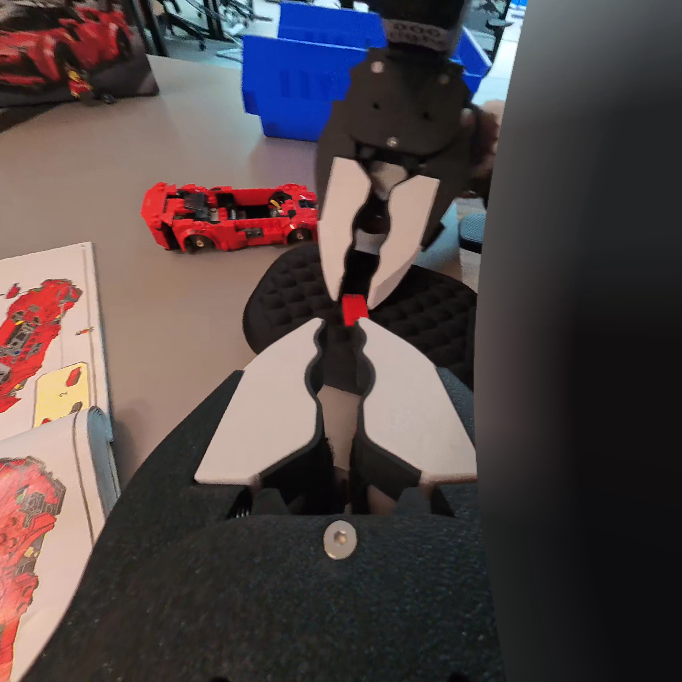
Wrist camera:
(1) From where the camera sits, does the desk at (166, 302) lie nearer than the spot at (277, 389)? Answer yes or no.
Solution: no
(2) What is the distance between the camera and the spot at (125, 464)? No need to be exact.
Solution: 159 mm
(3) Please verify whether the lens is less than 500 mm from the spot at (106, 216). Answer yes or no.
Solution: yes
(4) Next: the spot at (307, 433) or the spot at (54, 80), which is closer to the camera?
Solution: the spot at (307, 433)
(5) Quick one: depth of the spot at (459, 450)? No need to be exact.
Solution: 69 mm
(6) What's the straight distance from the desk at (166, 302) over to the spot at (459, 450)? No need to be exact.
Solution: 235 mm
